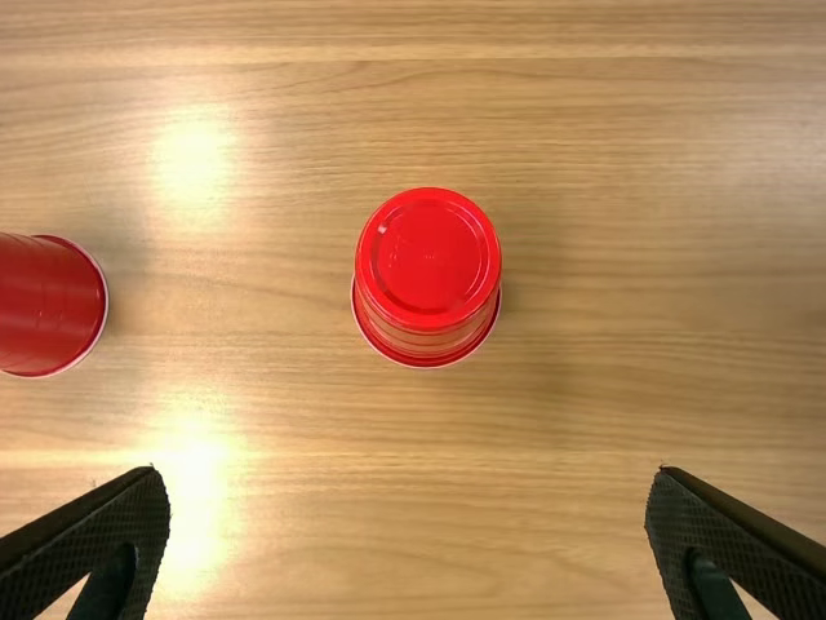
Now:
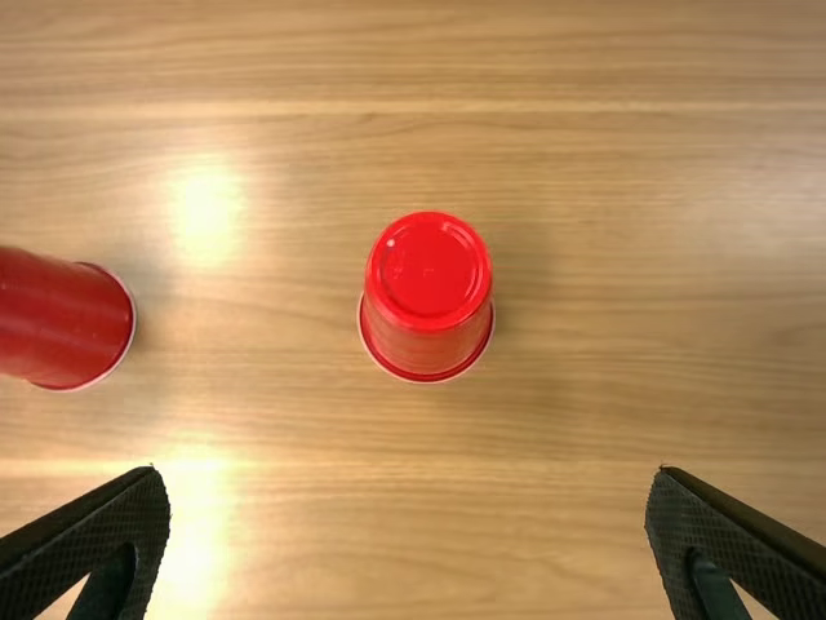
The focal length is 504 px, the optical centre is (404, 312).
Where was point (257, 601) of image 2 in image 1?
[250, 594]
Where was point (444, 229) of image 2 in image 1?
[444, 207]
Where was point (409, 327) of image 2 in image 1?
[405, 324]
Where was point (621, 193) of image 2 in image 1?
[645, 154]
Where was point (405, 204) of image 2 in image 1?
[403, 168]
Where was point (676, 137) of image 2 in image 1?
[711, 88]
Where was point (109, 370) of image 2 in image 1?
[81, 355]
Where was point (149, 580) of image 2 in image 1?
on the gripper
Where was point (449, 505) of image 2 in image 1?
[450, 497]
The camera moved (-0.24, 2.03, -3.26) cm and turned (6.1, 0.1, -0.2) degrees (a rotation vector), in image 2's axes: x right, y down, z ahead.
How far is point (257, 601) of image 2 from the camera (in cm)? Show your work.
Match in image 1: (250, 594)
Lens distortion: small
Corrected for the turn = (250, 594) rotated by (-6.1, -0.1, 0.2) degrees = (237, 669)
Disparity in y = 669 - 601 = 68 px
Pixels from centre = 669 - 312 = 357 px
Depth = (focal length · move down - pixels from centre · move ahead) / disparity = (504 · 2.03 - 357 · (-3.26)) / 68 = (1023.12 - (-1163.82)) / 68 = 2186.94 / 68 = 32.2 cm
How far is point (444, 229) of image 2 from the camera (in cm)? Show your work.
Match in image 1: (444, 207)
Lens distortion: small
Corrected for the turn = (444, 207) rotated by (-6.1, -0.1, 0.2) degrees = (443, 262)
Disparity in y = 262 - 229 = 33 px
Pixels from centre = 262 - 312 = -50 px
Depth = (focal length · move down - pixels from centre · move ahead) / disparity = (504 · 2.03 - (-50) · (-3.26)) / 33 = (1023.12 - 163) / 33 = 860.12 / 33 = 26.1 cm
